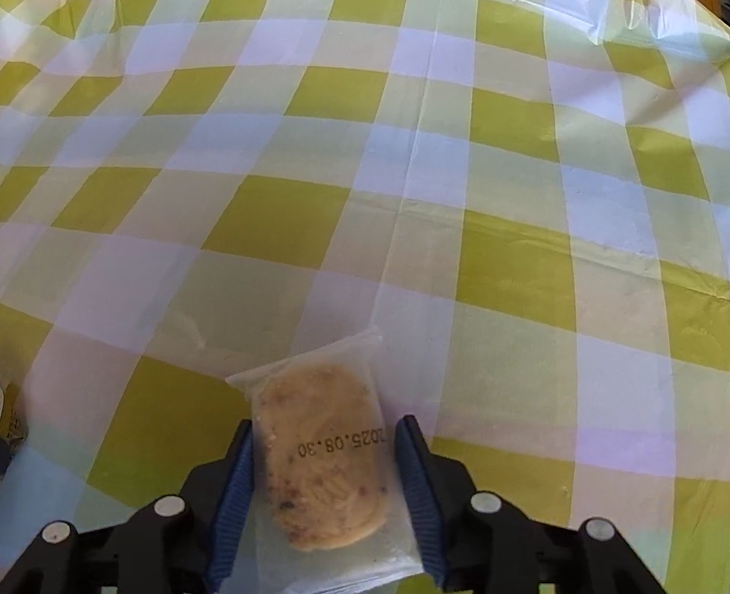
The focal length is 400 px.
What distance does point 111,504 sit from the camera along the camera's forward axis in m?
0.100

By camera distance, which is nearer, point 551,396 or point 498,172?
point 551,396

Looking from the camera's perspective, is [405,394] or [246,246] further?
[246,246]

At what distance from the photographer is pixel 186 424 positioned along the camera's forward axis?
120 mm

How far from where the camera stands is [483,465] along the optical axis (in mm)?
118

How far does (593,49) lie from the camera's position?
23.4 centimetres

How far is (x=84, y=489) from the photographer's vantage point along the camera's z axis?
101 mm

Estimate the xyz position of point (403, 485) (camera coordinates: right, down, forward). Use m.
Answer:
(0.011, 0.052, 0.101)

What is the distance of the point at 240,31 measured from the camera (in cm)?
25.2

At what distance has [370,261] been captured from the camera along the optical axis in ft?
0.539

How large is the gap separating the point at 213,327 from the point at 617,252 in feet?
0.628

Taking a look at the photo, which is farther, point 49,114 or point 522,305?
point 49,114

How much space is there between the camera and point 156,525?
0.061 meters

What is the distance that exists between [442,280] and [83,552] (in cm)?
15.1

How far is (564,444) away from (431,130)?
17.6 cm

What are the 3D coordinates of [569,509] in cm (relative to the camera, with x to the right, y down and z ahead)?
(7.3, 7.1, 10.9)

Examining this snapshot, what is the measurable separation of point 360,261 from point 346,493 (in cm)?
9.5
